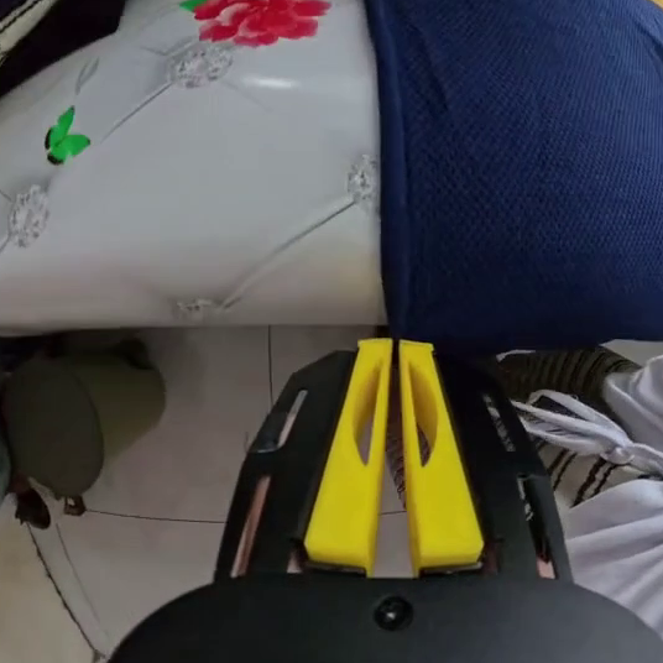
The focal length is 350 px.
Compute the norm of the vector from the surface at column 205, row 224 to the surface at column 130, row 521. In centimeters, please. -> roughly 120.0 cm
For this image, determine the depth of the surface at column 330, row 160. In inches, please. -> roughly 6.0 in
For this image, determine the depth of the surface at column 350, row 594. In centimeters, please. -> roughly 4.7 cm
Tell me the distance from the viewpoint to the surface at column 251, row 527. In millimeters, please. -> roughly 66 mm
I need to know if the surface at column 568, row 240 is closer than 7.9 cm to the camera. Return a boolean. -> false
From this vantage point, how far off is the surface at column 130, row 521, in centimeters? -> roughly 94.8 cm
